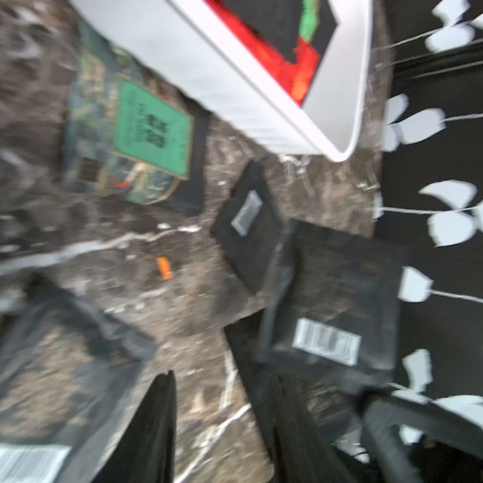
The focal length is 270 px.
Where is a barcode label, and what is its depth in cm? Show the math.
Location: (320, 339)
Opposite edges: (295, 331), (358, 352)
Size in the image = √((358 - 295)² + (352 - 331)²) = 66 px
Real size ≈ 3.6 cm
Distance = focal length · real size / size in the image = 270 · 3.6 / 66 = 14.7 cm
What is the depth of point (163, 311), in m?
0.171
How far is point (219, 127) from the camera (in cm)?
19.7
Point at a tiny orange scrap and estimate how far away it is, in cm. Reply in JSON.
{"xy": [162, 260], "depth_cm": 16.7}
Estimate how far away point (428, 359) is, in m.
0.597
